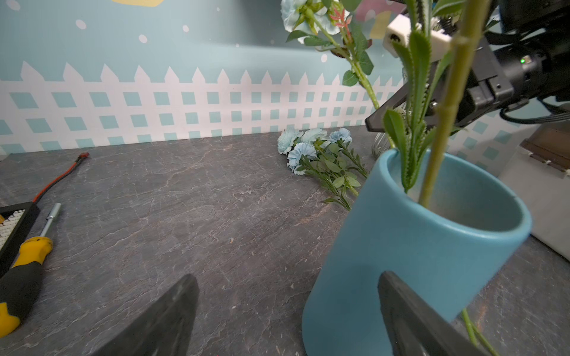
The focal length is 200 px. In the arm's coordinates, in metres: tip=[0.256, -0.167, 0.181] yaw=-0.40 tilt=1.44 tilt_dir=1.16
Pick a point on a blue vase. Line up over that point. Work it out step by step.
Blue vase: at (446, 250)
Where the gripper would land: below the picture
Offset right in the picture ≈ 0.064 m
Offset up in the picture ≈ 0.002 m
Picture right, in the arm's axes = (cos(yaw), sin(yaw)) = (cos(-0.40), sin(-0.40)) = (0.921, -0.389)
Picture up, in the arm's axes = (-sin(yaw), cos(yaw)) = (0.389, 0.921)
Move = offset right · picture right + offset up · picture up = 0.064 · (0.921, -0.389) + 0.002 · (0.389, 0.921) = (0.060, -0.023) m
Target = tip + move = (0.256, -0.167) + (0.060, -0.023) = (0.316, -0.190) m
Length of the move = √(0.060² + (-0.023)²) = 0.064 m
Lined up to begin with (within 0.02 m)? 0.064 ≥ 0.02, so no
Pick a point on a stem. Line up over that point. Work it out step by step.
Stem: at (466, 40)
Where the gripper would land: below the picture
Offset right in the picture ≈ 0.047 m
Offset up in the picture ≈ 0.024 m
Picture right, in the arm's axes = (cos(yaw), sin(yaw)) = (cos(-0.40), sin(-0.40)) = (0.921, -0.389)
Picture up, in the arm's axes = (-sin(yaw), cos(yaw)) = (0.389, 0.921)
Move = offset right · picture right + offset up · picture up = 0.047 · (0.921, -0.389) + 0.024 · (0.389, 0.921) = (0.053, 0.004) m
Target = tip + move = (0.256, -0.167) + (0.053, 0.004) = (0.309, -0.163) m
Length of the move = √(0.053² + 0.004²) = 0.053 m
Lined up to begin with (within 0.02 m)? 0.053 ≥ 0.02, so no
